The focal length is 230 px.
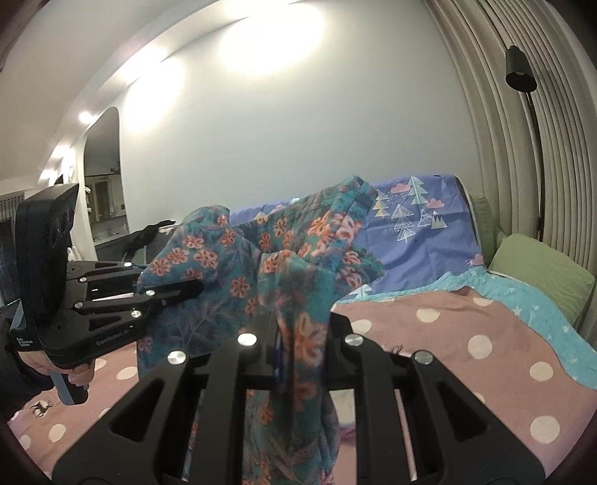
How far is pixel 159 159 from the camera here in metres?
1.475

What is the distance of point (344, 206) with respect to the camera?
0.411ft

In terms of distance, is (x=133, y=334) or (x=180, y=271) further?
(x=180, y=271)

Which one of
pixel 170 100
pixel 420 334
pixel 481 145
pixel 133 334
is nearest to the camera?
pixel 133 334

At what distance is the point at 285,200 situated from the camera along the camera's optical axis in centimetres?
124.3

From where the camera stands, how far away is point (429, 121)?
101.5 centimetres

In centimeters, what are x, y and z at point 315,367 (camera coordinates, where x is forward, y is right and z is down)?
(7.6, 0.7, 5.0)

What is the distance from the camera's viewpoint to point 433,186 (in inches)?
36.45

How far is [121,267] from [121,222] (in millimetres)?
4134

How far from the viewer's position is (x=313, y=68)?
1104 mm

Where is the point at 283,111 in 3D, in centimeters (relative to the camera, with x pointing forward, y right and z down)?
(120.1, -8.8, -72.5)

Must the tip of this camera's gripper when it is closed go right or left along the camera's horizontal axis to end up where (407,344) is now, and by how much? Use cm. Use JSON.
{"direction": "right", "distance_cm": 26.4}

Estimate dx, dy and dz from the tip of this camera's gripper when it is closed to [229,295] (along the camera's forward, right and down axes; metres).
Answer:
(0.055, -0.060, 0.014)

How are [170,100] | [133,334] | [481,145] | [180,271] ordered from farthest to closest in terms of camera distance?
1. [170,100]
2. [481,145]
3. [180,271]
4. [133,334]

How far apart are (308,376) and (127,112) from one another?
247.9 centimetres

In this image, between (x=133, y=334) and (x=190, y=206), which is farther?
(x=190, y=206)

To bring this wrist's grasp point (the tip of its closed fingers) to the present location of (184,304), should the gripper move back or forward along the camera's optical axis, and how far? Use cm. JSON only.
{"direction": "forward", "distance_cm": 3.5}

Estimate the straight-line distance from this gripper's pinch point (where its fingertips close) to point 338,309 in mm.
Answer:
611

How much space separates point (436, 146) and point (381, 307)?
3.148 ft

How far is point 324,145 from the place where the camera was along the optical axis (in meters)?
1.176

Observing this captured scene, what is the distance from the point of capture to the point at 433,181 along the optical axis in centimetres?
93.2

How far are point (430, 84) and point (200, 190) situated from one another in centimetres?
160.7

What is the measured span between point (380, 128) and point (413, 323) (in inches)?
39.52

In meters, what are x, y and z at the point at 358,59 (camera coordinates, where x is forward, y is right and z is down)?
(1.031, 0.354, -1.044)

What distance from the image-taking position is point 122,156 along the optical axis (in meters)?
1.589

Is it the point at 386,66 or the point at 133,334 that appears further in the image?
the point at 386,66

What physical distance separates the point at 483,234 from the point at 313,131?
103.8cm
